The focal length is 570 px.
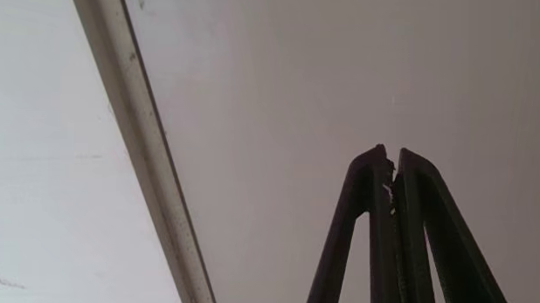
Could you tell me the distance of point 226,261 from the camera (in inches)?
30.09

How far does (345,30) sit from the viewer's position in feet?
1.808

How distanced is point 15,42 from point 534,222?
23.45 inches

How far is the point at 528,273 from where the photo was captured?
27.24 inches

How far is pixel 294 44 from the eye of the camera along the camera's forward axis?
1.869 feet

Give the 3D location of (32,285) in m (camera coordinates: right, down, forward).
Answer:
(-0.316, 0.183, 0.793)

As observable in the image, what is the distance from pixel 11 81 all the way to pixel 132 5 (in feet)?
0.505

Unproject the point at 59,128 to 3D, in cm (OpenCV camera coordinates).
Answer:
(-22.4, -2.3, 64.9)

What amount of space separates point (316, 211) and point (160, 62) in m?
0.248

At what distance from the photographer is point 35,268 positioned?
0.775 meters

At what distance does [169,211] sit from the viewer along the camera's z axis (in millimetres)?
725

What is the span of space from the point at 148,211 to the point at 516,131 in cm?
42.9

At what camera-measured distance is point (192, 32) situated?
0.584 meters

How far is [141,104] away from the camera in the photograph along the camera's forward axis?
2.118 feet

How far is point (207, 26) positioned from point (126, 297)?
16.06 inches

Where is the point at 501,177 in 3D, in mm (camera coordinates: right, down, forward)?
(263, 29, 614)

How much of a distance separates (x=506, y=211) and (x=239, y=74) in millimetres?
346

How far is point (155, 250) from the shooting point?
2.404ft

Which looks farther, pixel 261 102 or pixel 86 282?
pixel 86 282
